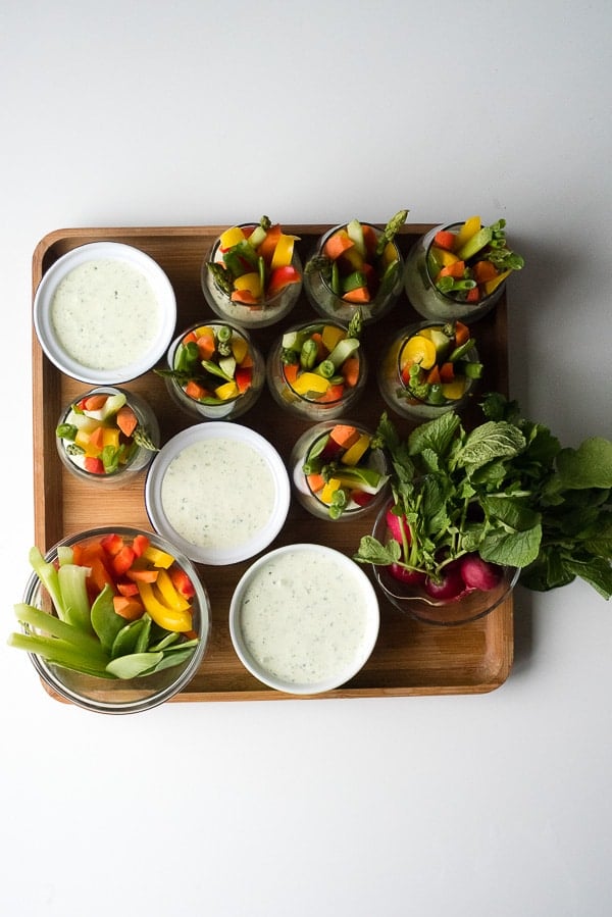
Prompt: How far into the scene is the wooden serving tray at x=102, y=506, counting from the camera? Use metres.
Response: 0.847 metres or so.

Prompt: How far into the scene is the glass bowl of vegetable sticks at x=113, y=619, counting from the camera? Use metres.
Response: 0.776 metres or so.

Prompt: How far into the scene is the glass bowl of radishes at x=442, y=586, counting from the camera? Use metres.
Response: 0.807 metres or so.

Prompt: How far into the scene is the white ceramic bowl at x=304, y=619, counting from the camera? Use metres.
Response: 0.819 metres or so.

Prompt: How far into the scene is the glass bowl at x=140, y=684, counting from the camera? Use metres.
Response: 0.791 metres or so.

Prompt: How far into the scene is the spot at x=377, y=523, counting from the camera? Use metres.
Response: 0.828 metres or so.

